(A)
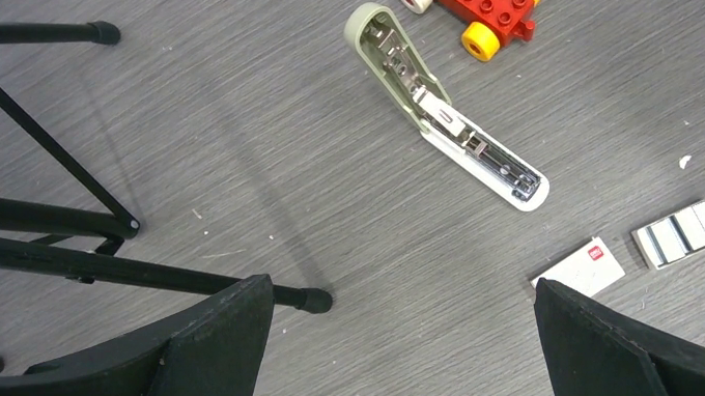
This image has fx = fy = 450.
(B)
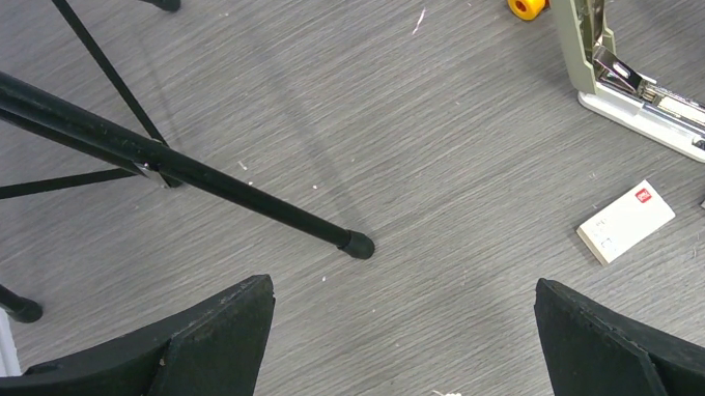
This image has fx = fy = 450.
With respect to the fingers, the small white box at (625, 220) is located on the right.
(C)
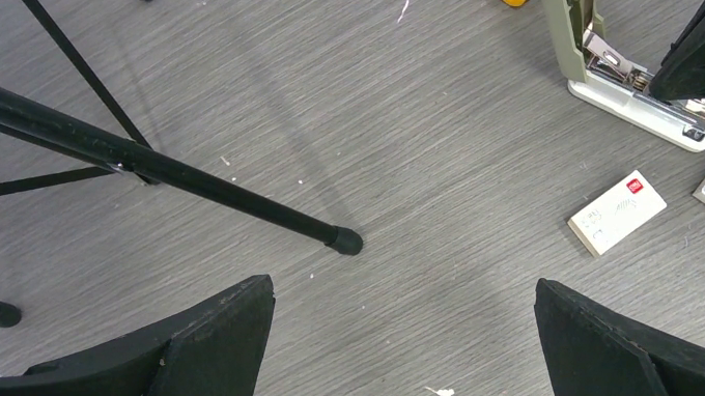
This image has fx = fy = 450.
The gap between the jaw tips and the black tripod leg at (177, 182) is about 6 inches.
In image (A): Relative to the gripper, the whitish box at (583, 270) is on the right.
